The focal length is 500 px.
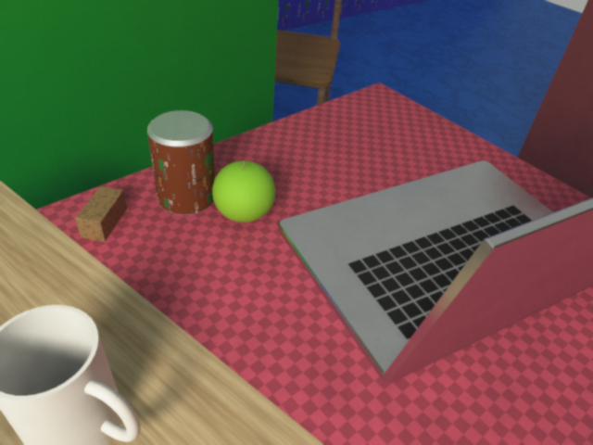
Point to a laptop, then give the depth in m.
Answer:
(422,251), 0.587 m

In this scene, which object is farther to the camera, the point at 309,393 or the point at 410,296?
the point at 410,296

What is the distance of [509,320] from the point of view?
50.3 cm

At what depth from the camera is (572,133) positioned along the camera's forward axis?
4.116 feet

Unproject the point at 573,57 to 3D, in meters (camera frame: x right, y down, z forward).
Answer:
(0.659, -0.392, 1.182)

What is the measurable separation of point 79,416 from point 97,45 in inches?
28.03

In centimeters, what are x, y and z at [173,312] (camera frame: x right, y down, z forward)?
(-12.7, 9.3, 51.1)

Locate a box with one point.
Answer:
[101,214]

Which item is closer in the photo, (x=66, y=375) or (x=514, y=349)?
(x=66, y=375)

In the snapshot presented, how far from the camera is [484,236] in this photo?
613 millimetres

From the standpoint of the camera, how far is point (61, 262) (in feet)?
1.800

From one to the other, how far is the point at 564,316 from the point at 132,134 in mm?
843

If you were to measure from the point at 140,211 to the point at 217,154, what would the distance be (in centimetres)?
15.6

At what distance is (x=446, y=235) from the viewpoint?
60.9 cm

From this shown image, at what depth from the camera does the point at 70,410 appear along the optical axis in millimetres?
349

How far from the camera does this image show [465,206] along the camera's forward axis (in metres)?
0.657

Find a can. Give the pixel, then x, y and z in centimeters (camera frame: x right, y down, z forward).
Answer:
[182,161], at (-12.9, -6.9, 56.2)

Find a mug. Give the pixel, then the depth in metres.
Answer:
[49, 362], 0.415 metres

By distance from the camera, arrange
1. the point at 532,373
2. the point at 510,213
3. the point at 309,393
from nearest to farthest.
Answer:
the point at 309,393 < the point at 532,373 < the point at 510,213

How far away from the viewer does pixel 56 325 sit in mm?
390

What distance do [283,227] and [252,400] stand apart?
0.219 meters
